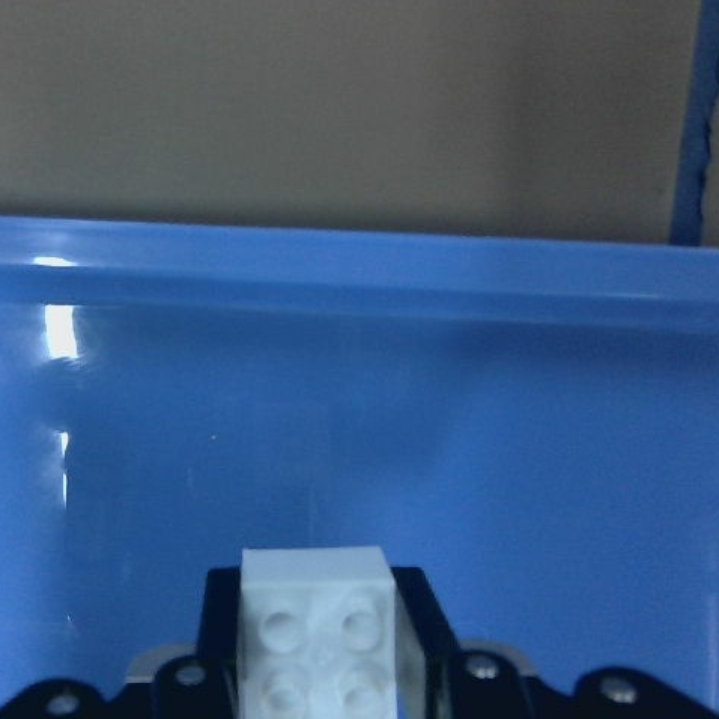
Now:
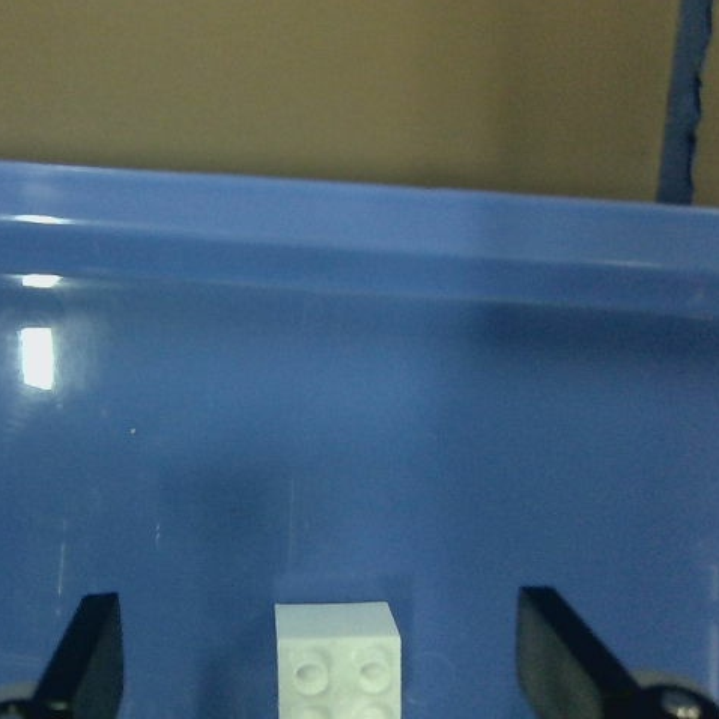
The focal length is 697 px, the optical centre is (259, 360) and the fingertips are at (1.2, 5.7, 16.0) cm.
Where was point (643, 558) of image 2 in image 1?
[646, 536]
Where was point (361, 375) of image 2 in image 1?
[386, 385]
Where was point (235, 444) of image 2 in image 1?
[274, 443]
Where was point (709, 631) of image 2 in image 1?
[707, 597]
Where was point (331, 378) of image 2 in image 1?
[359, 388]
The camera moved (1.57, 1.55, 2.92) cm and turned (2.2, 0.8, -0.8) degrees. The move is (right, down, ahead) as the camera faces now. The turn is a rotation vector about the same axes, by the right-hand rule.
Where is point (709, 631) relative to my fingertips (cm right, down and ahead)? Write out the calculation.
In image 1: (707, 597)
Lens distortion: small, but the shift is too small to rely on once the turn is undone
Depth by eye ≈ 19.9 cm
Right of the camera = (x - centre x) × depth / focal length = (709 - 259) × 19.9 / 697 = 12.8 cm
Down from the camera = (y - centre y) × depth / focal length = (631 - 360) × 19.9 / 697 = 7.7 cm
Offset = (right, down, depth) - fingertips = (12.8, 7.7, 19.9) - (1.2, 5.7, 16.0) = (11.6, 2.0, 3.9) cm
If I closed now, would that point be between the fingertips? no
